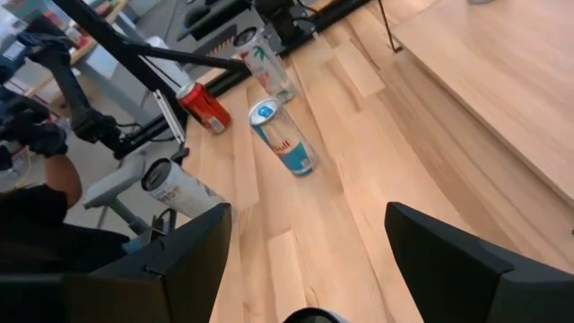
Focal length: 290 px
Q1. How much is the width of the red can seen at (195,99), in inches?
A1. 2.2 inches.

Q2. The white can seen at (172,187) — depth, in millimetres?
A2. 390 millimetres.

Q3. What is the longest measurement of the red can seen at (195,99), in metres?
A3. 0.123 metres.

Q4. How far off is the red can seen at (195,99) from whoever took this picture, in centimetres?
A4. 59.5 centimetres.

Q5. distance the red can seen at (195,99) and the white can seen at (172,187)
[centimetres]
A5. 26.4 centimetres.

